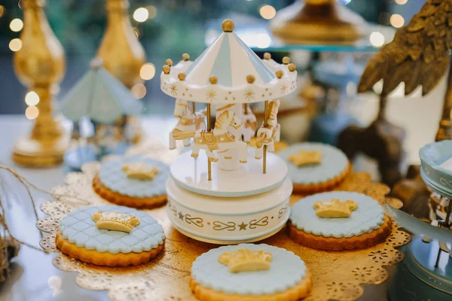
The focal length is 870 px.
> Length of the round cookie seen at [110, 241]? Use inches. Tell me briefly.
About 3.1 in.
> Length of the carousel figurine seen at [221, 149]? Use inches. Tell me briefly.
About 6.5 in.
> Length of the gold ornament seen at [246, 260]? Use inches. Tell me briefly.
About 1.4 in.
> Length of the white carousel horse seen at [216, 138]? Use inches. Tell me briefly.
About 2.1 in.
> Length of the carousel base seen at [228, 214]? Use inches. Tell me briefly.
About 3.5 in.
